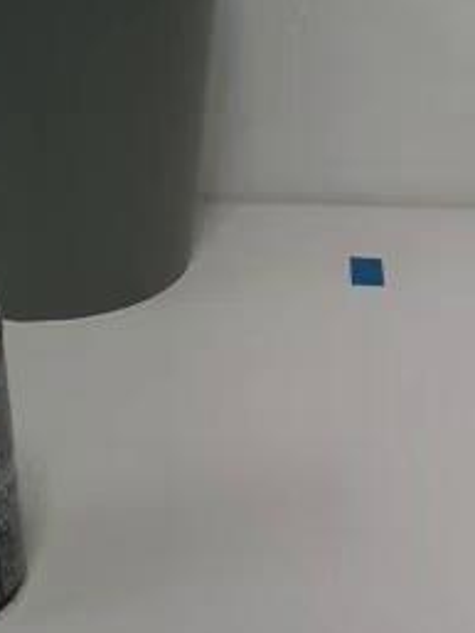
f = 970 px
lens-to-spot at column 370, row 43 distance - 60.1 centimeters
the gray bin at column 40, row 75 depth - 42.9 centimeters
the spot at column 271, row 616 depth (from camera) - 32.0 centimeters
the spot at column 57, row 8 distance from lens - 41.3 centimeters
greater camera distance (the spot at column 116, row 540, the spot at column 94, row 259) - the spot at column 94, row 259
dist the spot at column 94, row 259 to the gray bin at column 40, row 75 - 9.9 centimeters
